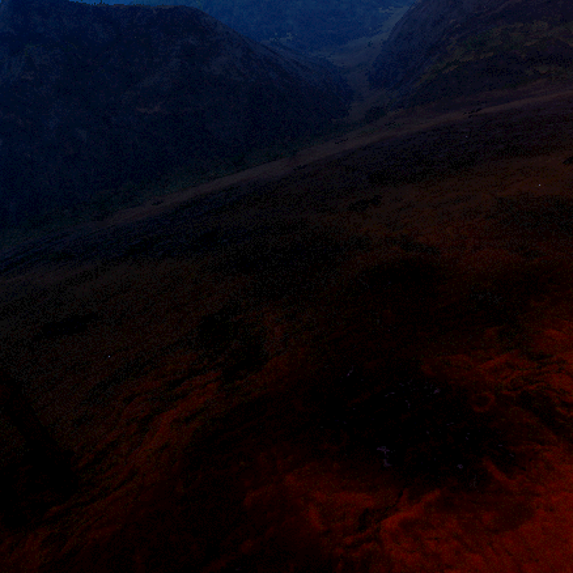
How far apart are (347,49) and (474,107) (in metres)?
35.3

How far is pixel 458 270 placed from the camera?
14.6 ft

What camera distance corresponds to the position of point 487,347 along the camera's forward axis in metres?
3.10

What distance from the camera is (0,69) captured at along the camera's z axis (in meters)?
26.9

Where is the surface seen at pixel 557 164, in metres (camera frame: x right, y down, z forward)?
(4.48, -1.99, 6.84)

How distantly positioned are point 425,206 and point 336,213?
173 cm

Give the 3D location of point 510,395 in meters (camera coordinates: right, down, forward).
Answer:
(1.45, 0.71, 2.59)

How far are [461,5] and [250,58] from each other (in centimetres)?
1366

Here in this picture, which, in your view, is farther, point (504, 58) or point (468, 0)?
point (468, 0)

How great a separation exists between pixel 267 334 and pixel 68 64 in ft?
95.9

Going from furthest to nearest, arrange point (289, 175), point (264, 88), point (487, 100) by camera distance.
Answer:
point (264, 88), point (487, 100), point (289, 175)

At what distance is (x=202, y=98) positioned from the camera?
2577 centimetres

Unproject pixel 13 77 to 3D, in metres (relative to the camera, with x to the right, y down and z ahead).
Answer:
(-15.87, -12.09, 26.03)

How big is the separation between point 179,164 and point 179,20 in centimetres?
1080

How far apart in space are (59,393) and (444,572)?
4.01 metres

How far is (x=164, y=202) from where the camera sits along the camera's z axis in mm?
16807

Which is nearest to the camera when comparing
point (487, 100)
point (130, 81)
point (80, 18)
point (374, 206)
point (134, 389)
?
point (134, 389)

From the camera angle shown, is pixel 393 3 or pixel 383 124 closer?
pixel 383 124

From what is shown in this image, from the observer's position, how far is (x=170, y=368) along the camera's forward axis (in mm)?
4144

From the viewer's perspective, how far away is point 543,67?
60.5 ft

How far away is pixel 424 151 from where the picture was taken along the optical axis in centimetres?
1175

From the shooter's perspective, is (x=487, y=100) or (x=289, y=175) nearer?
(x=289, y=175)

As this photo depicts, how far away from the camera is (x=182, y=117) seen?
2528 centimetres
